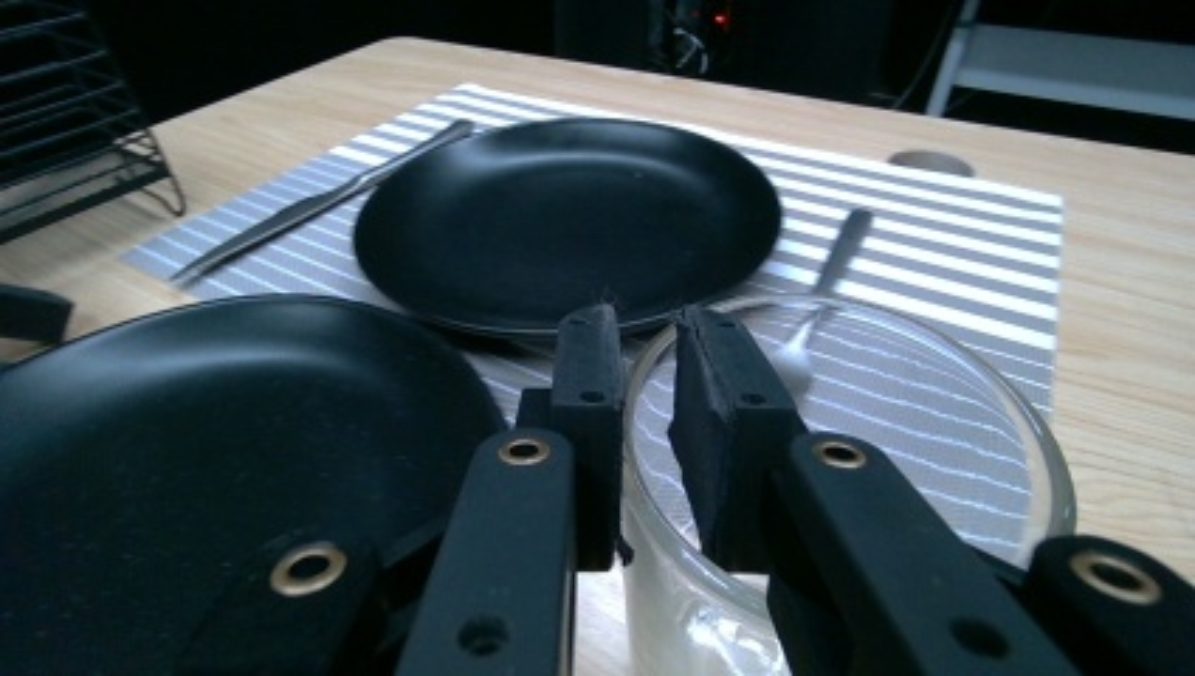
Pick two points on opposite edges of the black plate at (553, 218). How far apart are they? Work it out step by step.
Real size ≈ 20.5 cm
Opposite edges: (355, 238), (780, 215)
Apparent size = sqrt((780 - 355)^2 + (238 - 215)^2) = 426 px
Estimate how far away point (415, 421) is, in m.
0.207
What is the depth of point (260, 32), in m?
1.110
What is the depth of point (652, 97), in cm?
48.9
